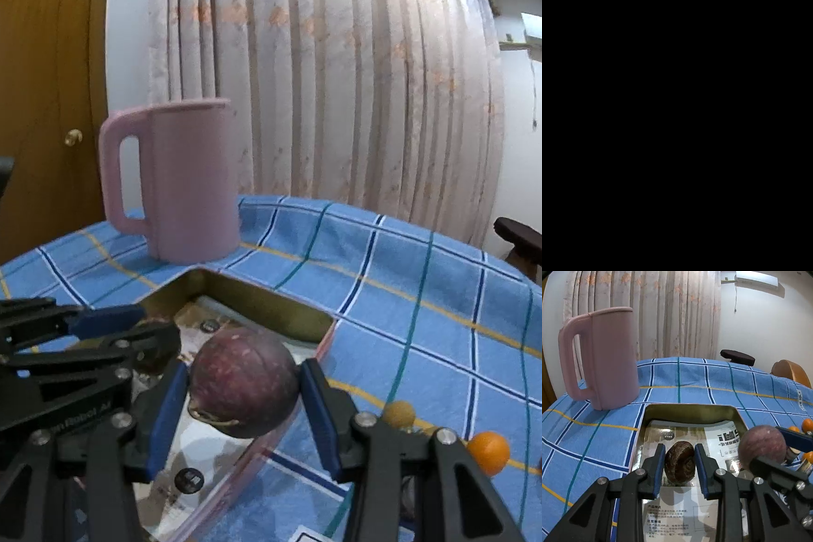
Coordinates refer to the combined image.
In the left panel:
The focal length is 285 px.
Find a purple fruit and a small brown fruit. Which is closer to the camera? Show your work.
Purple fruit: pixel (246, 387), depth ≈ 9.8 cm
Small brown fruit: pixel (399, 413), depth ≈ 16.0 cm
Compare the depths: 9.8 < 16.0
Answer: purple fruit
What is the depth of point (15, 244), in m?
0.757
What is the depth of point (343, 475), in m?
0.061
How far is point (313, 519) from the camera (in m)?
0.122
